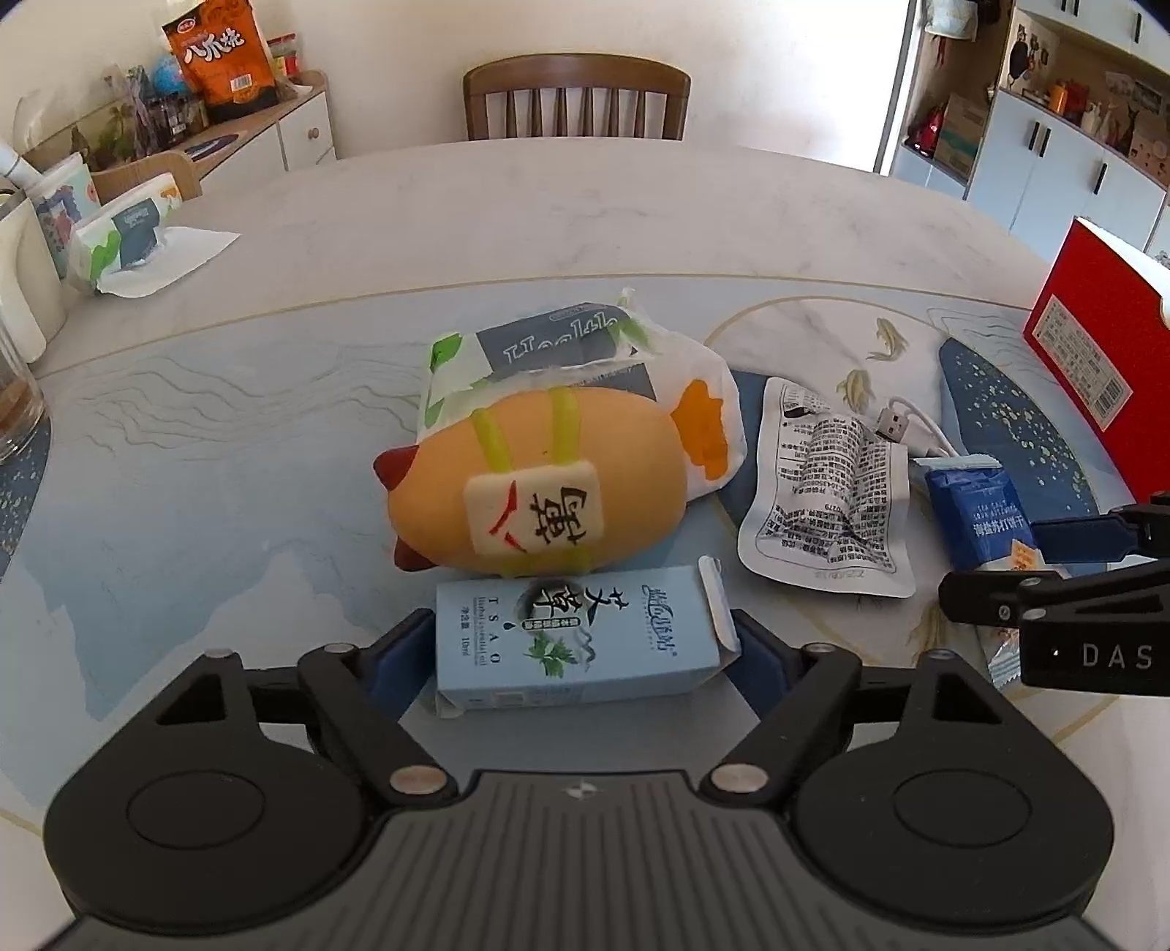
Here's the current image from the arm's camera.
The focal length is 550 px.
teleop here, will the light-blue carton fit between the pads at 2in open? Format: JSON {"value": true}
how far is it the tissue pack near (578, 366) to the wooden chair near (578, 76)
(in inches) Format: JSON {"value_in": 41.6}
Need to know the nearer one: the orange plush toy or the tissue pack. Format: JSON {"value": "orange plush toy"}
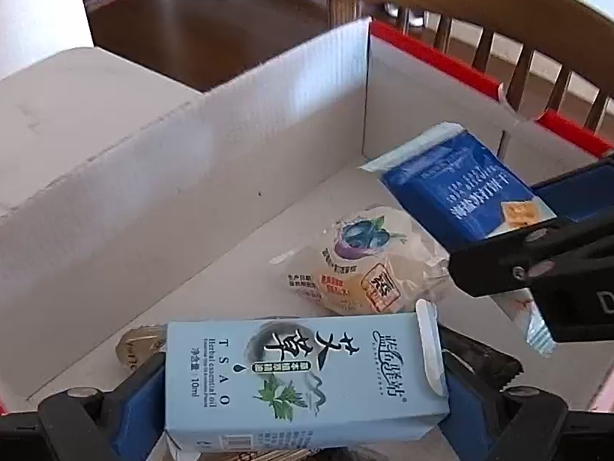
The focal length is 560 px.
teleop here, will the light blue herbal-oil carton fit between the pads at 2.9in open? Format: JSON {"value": true}
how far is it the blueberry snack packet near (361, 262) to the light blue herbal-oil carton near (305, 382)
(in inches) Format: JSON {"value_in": 6.2}
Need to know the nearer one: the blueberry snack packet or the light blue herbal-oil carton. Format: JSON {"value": "light blue herbal-oil carton"}
